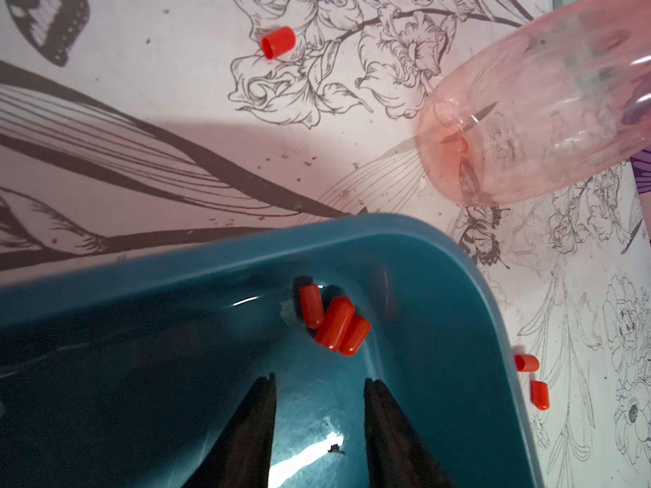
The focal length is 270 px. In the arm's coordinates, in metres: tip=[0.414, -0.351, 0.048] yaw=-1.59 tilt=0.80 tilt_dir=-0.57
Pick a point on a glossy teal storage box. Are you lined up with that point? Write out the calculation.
Glossy teal storage box: pixel (102, 367)
Spot straight below the gripper: (289, 373)
Gap right in the picture ~ -0.067 m
Gap up in the picture ~ 0.009 m
Picture right, in the arm's axes = (cos(yaw), sin(yaw)) = (cos(-1.59), sin(-1.59)) = (-0.019, -1.000)
Picture up, in the arm's axes = (-sin(yaw), cos(yaw)) = (1.000, -0.019)
Move = gap right * picture right + gap up * picture up = -0.067 * (-0.019, -1.000) + 0.009 * (1.000, -0.019) = (0.010, 0.067) m
New position = tip + move = (0.414, -0.351) + (0.010, 0.067) = (0.424, -0.284) m
Length of the move = sqrt(0.010**2 + 0.067**2) = 0.068 m
Lined up (within 0.02 m)? 0.068 >= 0.02, so no
